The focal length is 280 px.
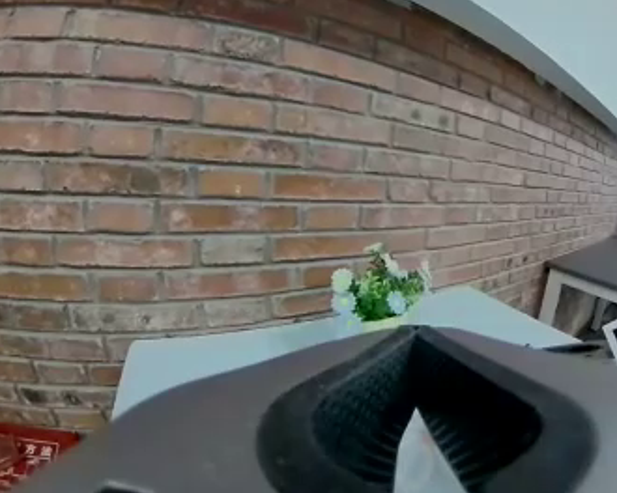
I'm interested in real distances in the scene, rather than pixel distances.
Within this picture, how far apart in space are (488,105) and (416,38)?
288 mm

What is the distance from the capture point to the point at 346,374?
0.08 m

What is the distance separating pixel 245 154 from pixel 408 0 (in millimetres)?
473

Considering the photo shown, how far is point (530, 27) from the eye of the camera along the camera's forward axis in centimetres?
38.3

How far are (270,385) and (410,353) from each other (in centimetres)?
5.2

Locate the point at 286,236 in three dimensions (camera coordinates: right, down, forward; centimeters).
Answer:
(-4.0, -1.9, 53.8)

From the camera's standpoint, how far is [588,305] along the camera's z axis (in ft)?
4.10

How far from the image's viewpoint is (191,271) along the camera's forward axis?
20.01 inches

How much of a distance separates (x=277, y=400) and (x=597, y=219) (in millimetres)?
1823

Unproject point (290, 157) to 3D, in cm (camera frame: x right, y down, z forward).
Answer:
(-3.6, -15.4, 49.5)

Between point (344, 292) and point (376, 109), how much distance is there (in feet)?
1.17

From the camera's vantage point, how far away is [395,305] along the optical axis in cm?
41.2

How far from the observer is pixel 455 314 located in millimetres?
598

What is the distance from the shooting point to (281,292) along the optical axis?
56.9 centimetres

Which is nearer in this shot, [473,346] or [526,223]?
[473,346]

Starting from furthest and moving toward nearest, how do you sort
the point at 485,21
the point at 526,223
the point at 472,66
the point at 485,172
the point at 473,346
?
the point at 526,223
the point at 485,172
the point at 472,66
the point at 485,21
the point at 473,346

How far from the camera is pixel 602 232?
1.09 m

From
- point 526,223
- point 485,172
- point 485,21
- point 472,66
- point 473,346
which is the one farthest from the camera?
point 526,223

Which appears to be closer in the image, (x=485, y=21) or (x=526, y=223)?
(x=485, y=21)

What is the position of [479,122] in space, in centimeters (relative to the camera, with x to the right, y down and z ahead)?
(43.0, -31.9, 58.6)

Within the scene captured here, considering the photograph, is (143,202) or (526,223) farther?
(526,223)

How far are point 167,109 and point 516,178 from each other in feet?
2.97

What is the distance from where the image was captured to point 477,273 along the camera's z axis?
742 mm
